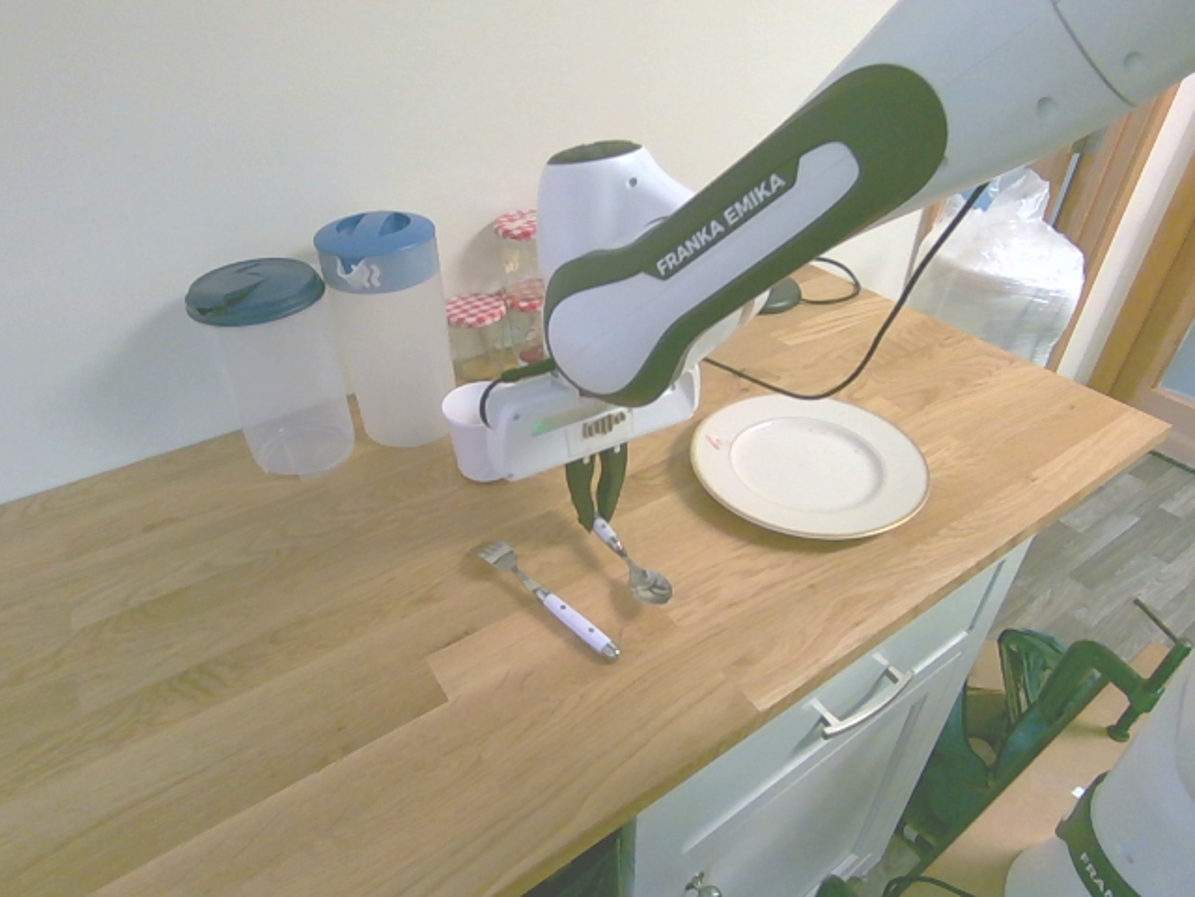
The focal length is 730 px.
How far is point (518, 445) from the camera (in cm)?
59.9
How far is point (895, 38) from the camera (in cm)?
32.4
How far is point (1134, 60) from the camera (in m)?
0.294
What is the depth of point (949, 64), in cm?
31.4
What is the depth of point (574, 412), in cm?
61.4
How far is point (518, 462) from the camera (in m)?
0.608
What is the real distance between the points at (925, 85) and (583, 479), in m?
0.425
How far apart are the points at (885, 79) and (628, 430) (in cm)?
37.9
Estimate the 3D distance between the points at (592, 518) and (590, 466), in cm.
6.3
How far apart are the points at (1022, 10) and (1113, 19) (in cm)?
3.3
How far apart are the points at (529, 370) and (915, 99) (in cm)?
34.3
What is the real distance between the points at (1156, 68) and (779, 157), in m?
0.150
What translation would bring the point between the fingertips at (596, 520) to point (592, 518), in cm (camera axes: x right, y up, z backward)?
-0.4, 0.4, 2.1
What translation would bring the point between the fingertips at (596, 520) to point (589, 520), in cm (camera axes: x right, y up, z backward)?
-0.7, 0.2, 2.2
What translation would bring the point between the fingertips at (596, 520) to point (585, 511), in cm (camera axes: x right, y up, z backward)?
-1.1, 1.2, 2.9
